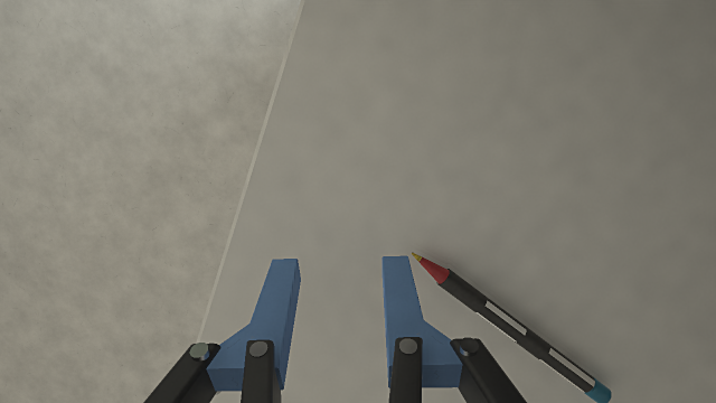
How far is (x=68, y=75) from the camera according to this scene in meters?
0.834

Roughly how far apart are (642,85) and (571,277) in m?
0.084

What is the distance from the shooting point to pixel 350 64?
0.557 ft

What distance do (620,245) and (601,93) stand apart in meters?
0.066

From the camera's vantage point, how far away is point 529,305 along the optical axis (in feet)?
0.642

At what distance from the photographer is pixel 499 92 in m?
0.169

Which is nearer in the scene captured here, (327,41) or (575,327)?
(327,41)

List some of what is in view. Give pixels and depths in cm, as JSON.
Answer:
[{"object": "pen", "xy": [516, 330], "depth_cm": 19.0}]

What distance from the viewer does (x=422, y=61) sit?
6.61 inches

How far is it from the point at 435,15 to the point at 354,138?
56 mm

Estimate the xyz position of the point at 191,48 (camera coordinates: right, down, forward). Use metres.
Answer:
(-0.312, -0.287, 0.805)

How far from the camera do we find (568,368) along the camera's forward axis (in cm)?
19.5

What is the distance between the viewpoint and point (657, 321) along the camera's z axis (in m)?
0.194

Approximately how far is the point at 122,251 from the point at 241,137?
1.253ft

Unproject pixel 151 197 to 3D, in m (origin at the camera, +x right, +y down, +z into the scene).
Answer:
(-0.433, -0.008, 0.899)

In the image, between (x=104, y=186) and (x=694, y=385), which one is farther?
(x=104, y=186)

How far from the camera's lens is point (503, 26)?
16.2 cm

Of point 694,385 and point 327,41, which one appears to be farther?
point 694,385
